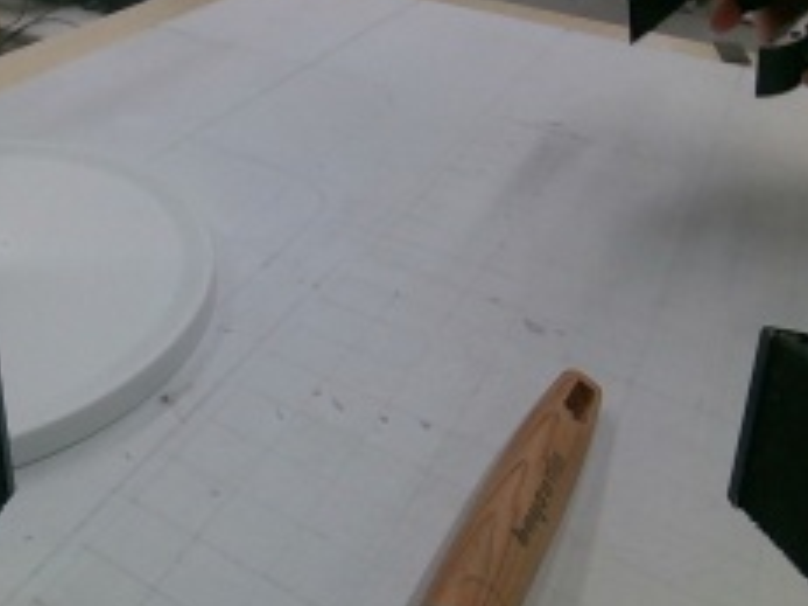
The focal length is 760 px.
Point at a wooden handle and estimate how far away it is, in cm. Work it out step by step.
Location: (498, 551)
Edge pixels: (479, 488), (557, 527)
Span in the image = √((557 - 479)² + (527 - 488)²) = 87 px
True span ≈ 2.4 cm
Depth = focal length · true span / span in the image = 760 · 2.4 / 87 = 21.0 cm
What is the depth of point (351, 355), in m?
0.285
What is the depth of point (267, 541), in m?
0.219
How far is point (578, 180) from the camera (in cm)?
40.7
